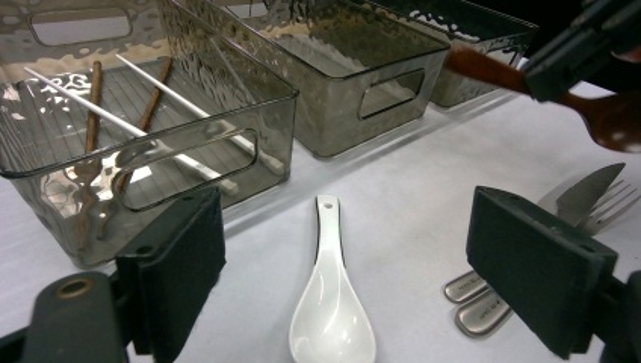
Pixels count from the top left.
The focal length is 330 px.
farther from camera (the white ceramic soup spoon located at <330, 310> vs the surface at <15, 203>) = surface at <15, 203>
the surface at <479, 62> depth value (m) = 0.21
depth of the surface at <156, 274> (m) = 0.06
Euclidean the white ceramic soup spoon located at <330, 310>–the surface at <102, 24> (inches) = 14
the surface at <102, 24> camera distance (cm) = 34
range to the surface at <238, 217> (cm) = 23
